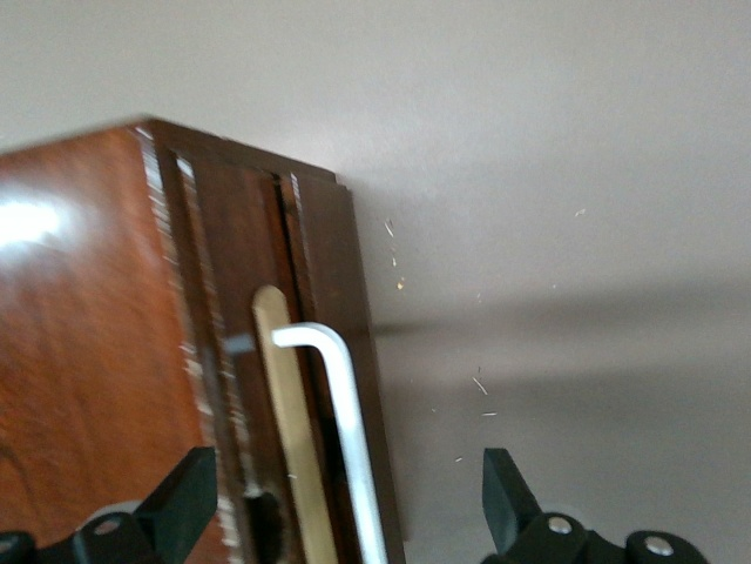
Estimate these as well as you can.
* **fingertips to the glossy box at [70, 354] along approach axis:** 1.4 cm
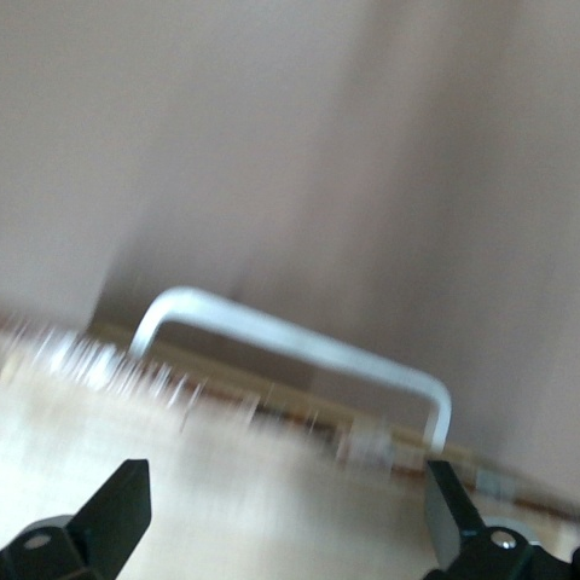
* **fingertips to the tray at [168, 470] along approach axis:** 8.4 cm
